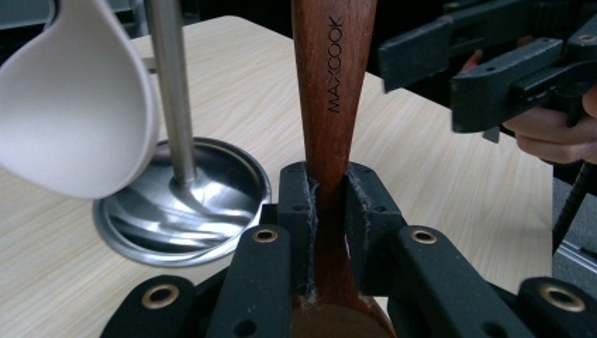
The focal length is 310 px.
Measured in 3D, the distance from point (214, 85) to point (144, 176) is 18.7 centimeters.
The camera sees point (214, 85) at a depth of 41.2 centimeters.
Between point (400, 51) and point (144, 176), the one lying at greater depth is point (144, 176).
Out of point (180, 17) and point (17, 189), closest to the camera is point (180, 17).
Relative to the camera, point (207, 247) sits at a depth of 23.7 centimeters.
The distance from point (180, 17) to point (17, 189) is 20.8 centimeters.
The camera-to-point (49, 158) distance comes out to 13.8 centimeters.
